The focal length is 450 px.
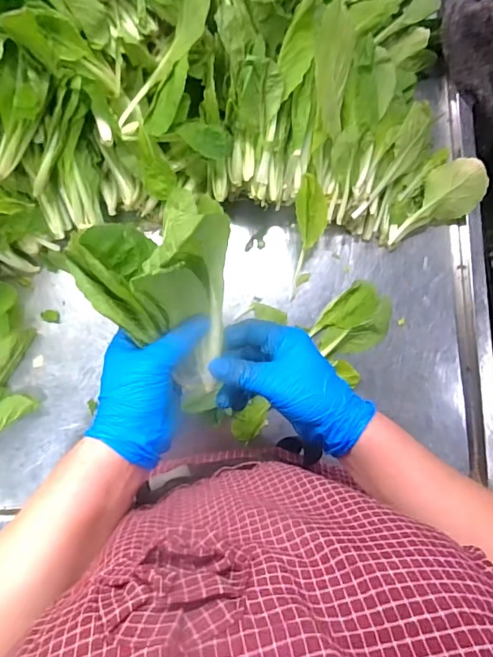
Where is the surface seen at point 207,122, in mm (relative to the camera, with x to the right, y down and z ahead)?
(-41, -217, 479)

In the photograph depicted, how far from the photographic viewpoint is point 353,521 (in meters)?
0.269

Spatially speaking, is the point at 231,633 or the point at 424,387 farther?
the point at 424,387

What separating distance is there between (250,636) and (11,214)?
1.529 feet

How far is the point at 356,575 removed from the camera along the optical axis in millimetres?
223

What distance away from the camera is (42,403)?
21.05 inches

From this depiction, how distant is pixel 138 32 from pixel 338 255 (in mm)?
333

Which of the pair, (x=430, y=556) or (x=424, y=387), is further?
(x=424, y=387)

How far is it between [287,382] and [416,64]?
1.556 feet

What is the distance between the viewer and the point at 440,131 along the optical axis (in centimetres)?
60.6

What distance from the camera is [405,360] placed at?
0.571 metres

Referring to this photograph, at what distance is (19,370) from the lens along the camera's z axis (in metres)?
0.541

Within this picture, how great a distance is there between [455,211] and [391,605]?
1.650 ft

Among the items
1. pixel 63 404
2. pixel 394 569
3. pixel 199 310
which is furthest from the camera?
pixel 63 404

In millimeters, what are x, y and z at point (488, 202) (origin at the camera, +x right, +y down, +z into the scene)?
(478, -249, 898)

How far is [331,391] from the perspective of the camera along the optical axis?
368 mm

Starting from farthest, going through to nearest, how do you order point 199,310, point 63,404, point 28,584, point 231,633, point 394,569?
point 63,404, point 199,310, point 28,584, point 394,569, point 231,633

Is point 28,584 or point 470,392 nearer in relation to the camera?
point 28,584

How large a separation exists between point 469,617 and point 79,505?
0.812 feet

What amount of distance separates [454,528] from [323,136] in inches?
15.57

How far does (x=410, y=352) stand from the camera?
0.572m

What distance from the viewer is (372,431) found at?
0.359 metres

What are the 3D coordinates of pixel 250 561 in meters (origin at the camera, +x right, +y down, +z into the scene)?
(0.002, 0.121, 0.236)
